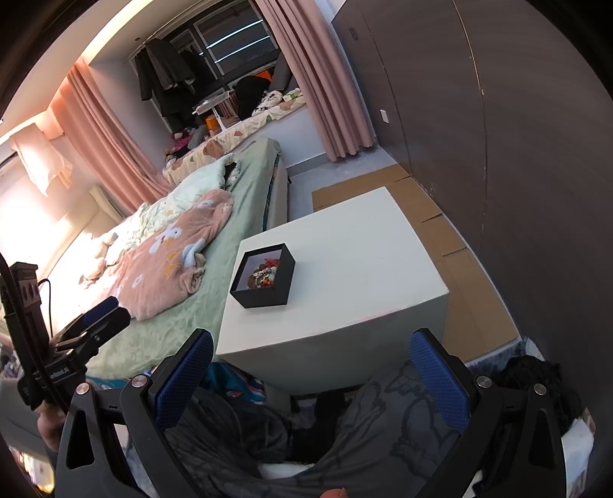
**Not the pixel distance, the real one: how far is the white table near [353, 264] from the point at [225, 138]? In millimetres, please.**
1820 mm

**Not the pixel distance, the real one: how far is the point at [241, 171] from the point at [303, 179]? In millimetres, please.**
770 mm

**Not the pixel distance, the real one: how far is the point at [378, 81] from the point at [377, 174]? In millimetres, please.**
654 mm

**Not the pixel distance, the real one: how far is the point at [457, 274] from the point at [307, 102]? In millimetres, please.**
1523 mm

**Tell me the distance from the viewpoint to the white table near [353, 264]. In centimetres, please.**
44.9 cm

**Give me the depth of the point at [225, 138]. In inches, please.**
67.0 in

